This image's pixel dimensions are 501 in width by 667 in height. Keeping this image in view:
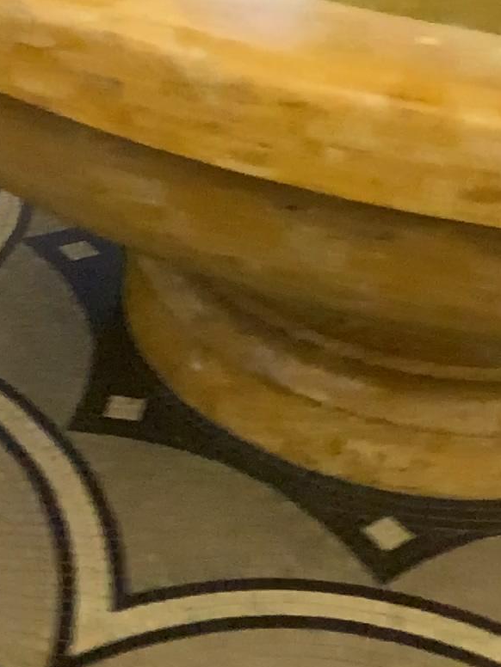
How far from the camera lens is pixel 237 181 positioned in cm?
101

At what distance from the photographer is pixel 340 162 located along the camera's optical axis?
925mm

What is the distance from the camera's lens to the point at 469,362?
1.60m

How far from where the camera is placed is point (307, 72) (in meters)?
0.91

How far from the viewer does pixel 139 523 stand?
1670 millimetres

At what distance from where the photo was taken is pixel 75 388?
1857mm

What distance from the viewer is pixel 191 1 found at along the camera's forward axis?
959 mm

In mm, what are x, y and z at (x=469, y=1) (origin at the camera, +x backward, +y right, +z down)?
(-1511, 243, -369)

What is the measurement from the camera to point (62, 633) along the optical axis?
1.51 metres

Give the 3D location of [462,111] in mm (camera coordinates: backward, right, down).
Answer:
(-902, 140, -147)

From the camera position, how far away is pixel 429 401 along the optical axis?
1723 mm
